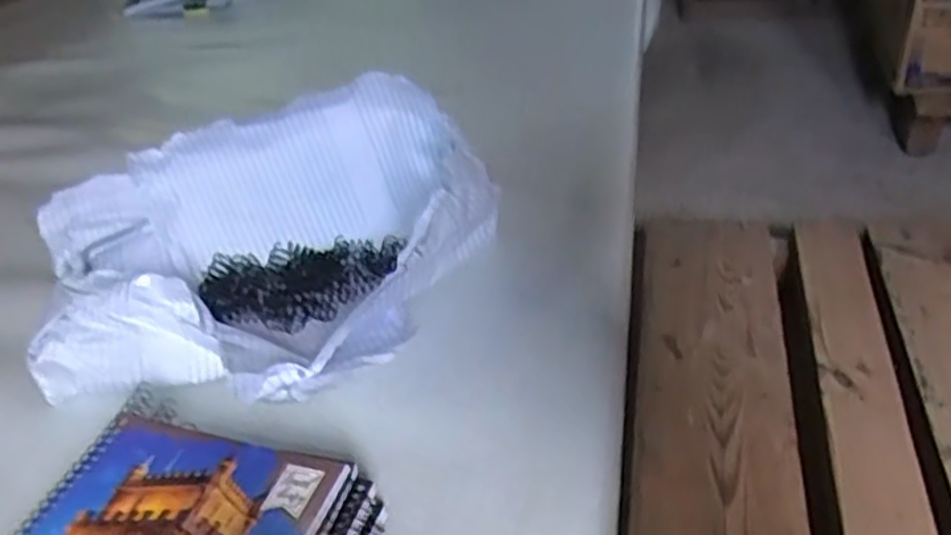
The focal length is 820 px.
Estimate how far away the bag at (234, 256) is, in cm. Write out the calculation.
Endpoints: (29, 346), (499, 194)
Real size ≈ 35.2 cm
Apparent size = sqrt((499 - 29)^2 + (346 - 194)^2) = 494 px
Distance from the camera = focal length * real size / apparent size = 820 * 35.2 / 494 = 58.4 cm
